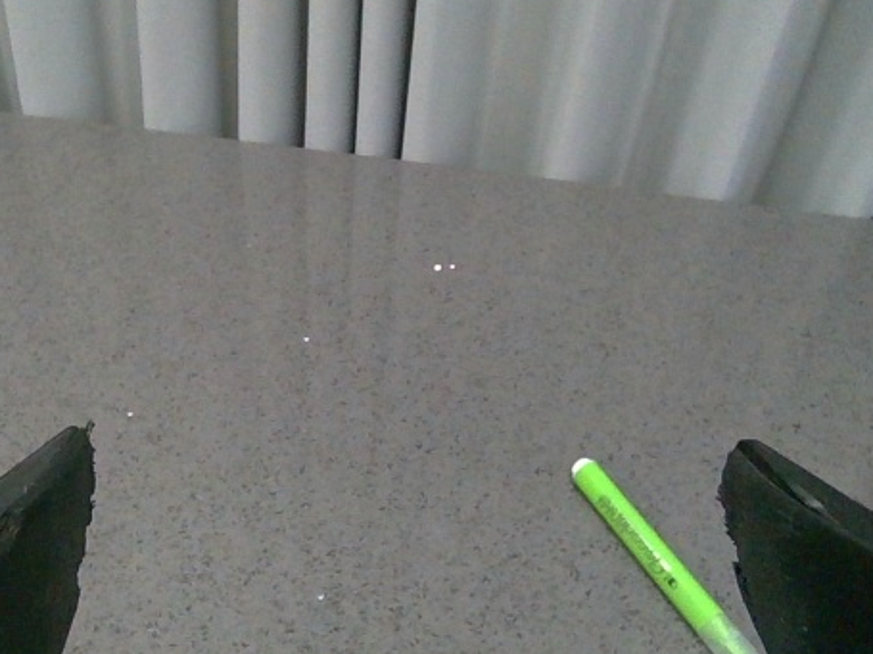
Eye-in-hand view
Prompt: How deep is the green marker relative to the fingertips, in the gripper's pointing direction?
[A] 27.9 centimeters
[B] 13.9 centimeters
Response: [B]

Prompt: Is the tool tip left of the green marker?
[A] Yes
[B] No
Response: [A]

